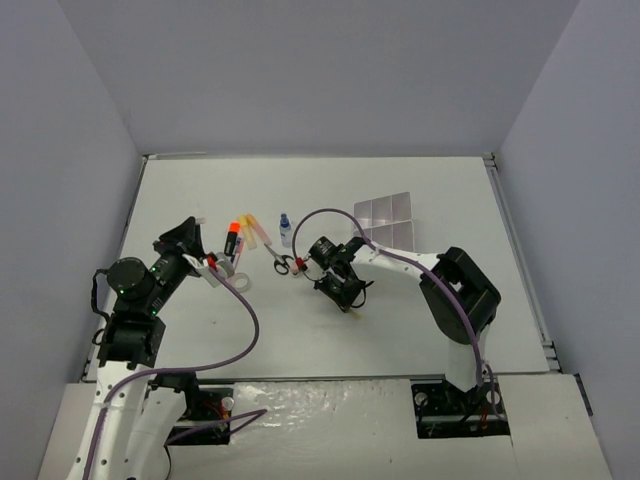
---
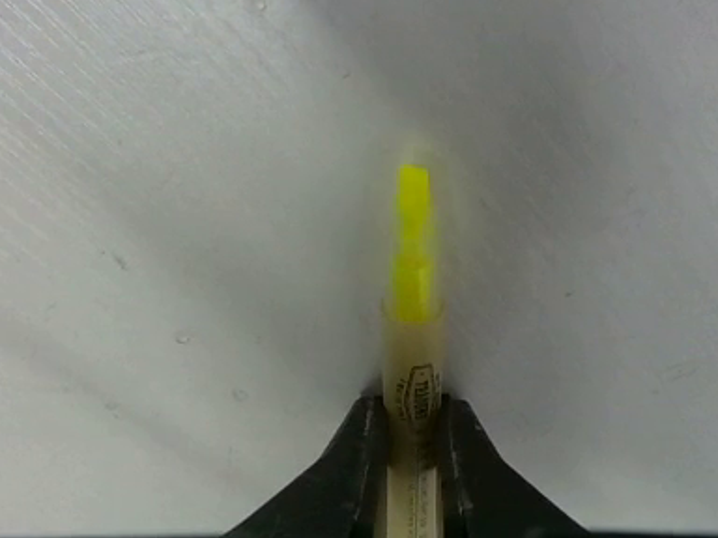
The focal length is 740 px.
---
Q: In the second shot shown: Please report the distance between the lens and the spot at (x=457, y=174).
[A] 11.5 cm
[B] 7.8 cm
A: [A]
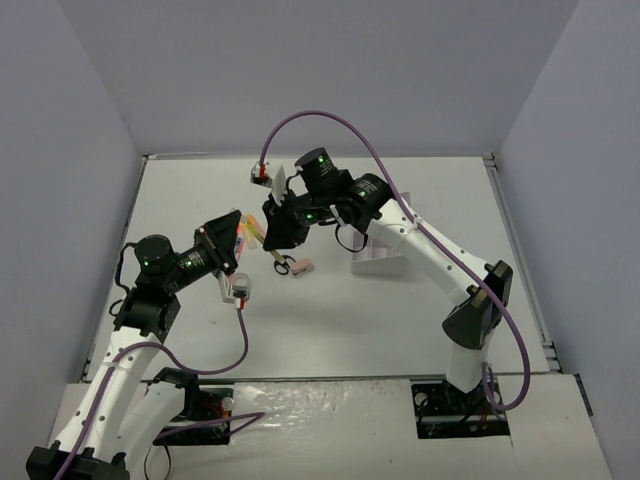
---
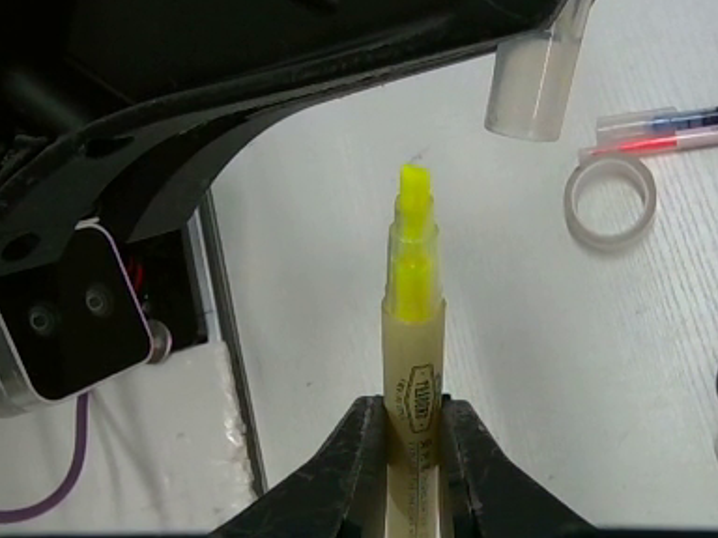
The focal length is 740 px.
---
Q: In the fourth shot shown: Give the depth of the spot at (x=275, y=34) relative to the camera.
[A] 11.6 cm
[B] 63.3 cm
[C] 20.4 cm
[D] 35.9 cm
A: [A]
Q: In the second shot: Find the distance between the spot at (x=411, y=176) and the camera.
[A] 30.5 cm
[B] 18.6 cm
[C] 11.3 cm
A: [C]
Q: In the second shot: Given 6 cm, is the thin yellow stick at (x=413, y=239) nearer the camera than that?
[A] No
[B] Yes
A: [A]
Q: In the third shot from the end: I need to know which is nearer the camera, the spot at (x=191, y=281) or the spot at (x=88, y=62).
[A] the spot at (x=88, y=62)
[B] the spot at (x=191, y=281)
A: [A]
